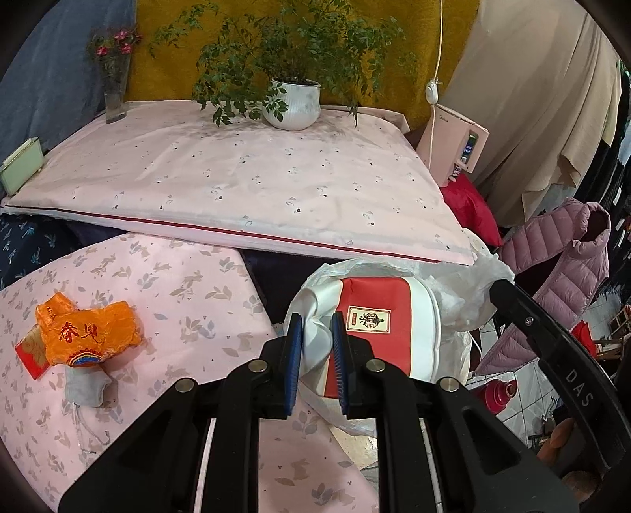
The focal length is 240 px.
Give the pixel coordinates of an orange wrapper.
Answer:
[88, 333]

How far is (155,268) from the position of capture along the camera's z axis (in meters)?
0.291

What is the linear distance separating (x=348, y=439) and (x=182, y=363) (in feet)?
0.658

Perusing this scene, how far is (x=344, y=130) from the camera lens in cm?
66.5

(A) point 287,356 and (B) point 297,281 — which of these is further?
(B) point 297,281

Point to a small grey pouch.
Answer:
(86, 388)

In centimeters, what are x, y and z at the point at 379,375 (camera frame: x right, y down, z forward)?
(2.0, 3.9, 7.1)

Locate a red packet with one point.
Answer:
(31, 351)

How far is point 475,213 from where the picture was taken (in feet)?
2.174

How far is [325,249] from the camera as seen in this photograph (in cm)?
34.2

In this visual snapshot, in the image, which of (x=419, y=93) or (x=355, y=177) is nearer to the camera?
(x=355, y=177)

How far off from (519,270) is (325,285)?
788 mm

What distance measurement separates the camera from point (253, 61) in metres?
0.458

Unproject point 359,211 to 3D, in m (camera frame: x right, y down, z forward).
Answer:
(0.072, -0.074, 0.394)

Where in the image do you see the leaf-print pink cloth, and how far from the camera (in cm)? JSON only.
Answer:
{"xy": [165, 283], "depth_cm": 27.9}

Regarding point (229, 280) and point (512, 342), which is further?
point (512, 342)

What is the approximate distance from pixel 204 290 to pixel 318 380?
227 mm

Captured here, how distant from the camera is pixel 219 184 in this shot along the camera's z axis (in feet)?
1.236

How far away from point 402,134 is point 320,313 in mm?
799

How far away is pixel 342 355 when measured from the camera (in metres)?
0.085

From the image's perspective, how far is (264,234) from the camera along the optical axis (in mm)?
330
